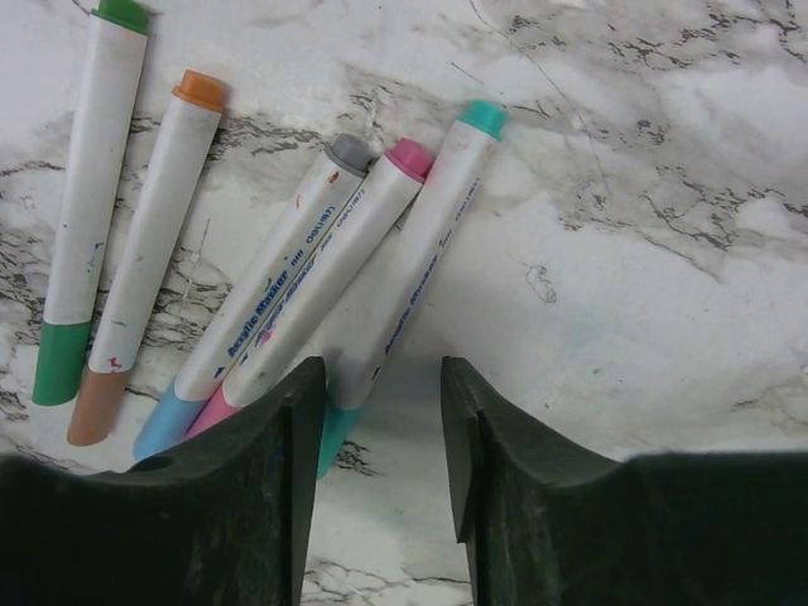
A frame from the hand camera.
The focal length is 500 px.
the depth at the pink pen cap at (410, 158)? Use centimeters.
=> around 12.6cm
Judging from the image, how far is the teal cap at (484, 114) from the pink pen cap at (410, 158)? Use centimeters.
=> around 2.1cm
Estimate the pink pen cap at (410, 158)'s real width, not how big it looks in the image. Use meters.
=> around 0.011m
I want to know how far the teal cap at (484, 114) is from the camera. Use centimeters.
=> around 12.3cm
